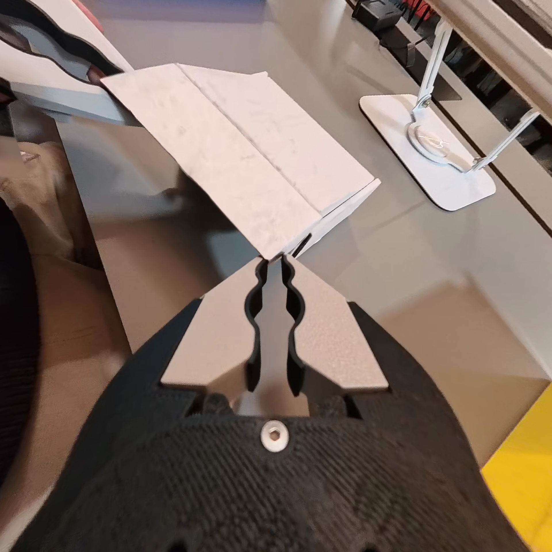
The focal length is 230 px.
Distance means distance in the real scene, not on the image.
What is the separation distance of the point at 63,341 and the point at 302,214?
0.234m

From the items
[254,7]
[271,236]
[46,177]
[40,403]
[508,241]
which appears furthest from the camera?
[254,7]

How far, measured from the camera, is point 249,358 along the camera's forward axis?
0.233ft

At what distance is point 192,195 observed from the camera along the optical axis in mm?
214

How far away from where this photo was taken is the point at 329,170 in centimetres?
17.9

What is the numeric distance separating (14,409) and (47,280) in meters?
0.109

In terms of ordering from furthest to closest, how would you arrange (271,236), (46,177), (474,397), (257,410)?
(46,177), (474,397), (257,410), (271,236)

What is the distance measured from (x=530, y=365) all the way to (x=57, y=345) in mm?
468

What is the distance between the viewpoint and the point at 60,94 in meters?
0.137

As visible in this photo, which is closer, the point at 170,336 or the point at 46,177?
the point at 170,336

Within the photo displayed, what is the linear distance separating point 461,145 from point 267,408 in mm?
504

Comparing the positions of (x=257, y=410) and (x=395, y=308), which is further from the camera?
(x=395, y=308)

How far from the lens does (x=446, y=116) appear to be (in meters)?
0.434

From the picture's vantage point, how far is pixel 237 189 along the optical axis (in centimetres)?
13.8

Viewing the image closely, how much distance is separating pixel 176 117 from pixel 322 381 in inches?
6.69

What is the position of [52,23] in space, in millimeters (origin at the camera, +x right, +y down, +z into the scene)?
(-128, -145, 133)

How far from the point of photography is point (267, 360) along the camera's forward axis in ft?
0.580

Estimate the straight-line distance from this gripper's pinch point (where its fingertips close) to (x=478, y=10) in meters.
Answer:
0.297

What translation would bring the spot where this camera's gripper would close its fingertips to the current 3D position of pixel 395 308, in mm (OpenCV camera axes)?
(118, 47, 77)

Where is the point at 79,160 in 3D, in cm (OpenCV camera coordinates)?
(-16.6, -9.7, 19.5)

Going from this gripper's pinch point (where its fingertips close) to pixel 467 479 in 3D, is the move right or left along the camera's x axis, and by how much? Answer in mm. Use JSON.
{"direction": "right", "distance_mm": 39}

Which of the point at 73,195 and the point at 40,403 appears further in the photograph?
the point at 73,195

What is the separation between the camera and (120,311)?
16.1cm

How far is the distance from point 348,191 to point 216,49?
0.303 metres

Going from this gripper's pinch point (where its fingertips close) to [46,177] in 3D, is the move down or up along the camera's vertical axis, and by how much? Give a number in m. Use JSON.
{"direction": "up", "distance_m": 0.096}

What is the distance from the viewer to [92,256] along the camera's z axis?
0.908 feet

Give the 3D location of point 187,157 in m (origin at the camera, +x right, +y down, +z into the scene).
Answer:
(-0.053, -0.070, 0.137)
